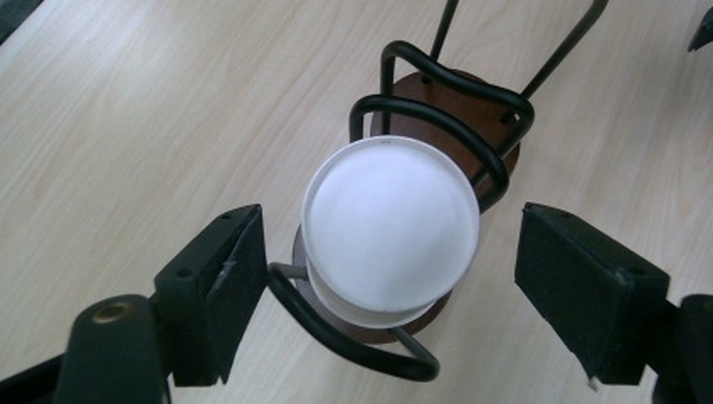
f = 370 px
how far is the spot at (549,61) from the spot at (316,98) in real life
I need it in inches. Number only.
6.2
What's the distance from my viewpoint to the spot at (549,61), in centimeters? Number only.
20.3
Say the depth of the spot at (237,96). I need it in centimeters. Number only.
27.9
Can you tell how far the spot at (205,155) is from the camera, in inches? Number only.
10.5
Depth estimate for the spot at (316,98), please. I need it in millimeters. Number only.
279
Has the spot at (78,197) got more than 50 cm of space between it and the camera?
Nope.
